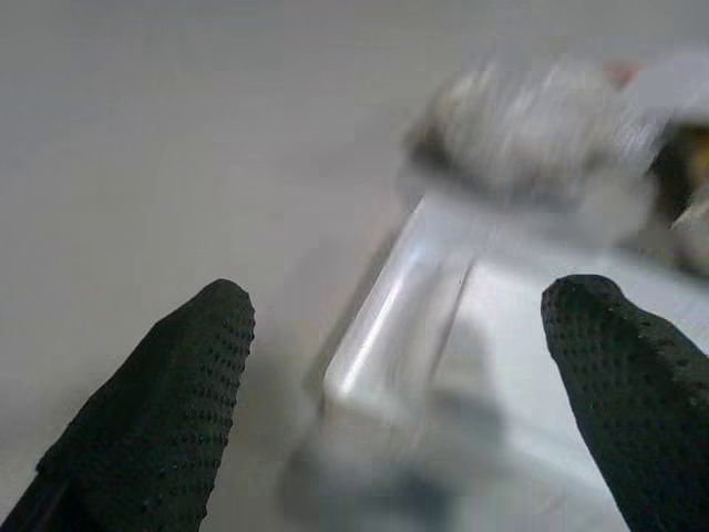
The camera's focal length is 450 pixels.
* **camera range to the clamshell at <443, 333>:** 192 mm
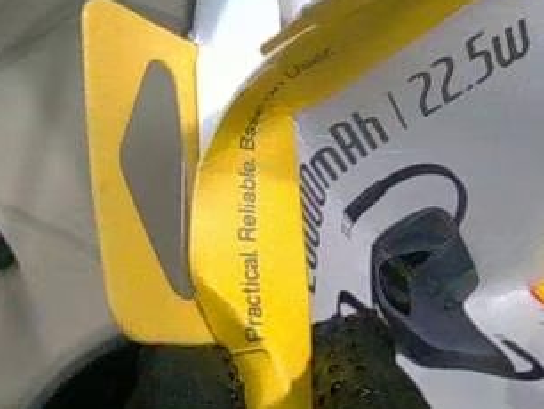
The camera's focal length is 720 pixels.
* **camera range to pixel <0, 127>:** 869 mm
